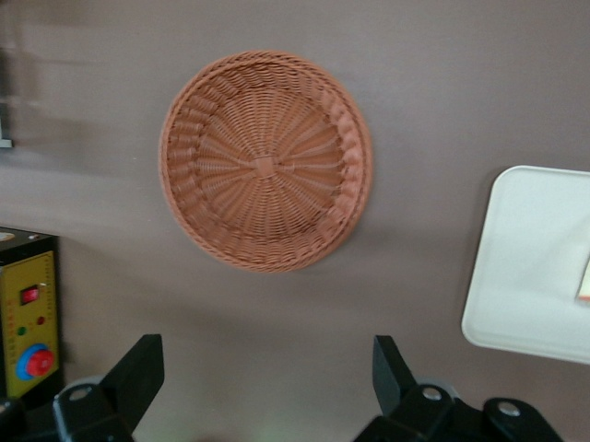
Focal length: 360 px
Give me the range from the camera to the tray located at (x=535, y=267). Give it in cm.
50.1cm
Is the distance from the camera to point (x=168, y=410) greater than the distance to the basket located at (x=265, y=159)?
Yep
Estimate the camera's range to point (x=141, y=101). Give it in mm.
545mm
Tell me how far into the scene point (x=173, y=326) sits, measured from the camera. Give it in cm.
61.8cm
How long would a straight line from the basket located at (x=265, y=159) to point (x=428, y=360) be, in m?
0.397m
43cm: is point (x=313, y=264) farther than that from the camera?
Yep
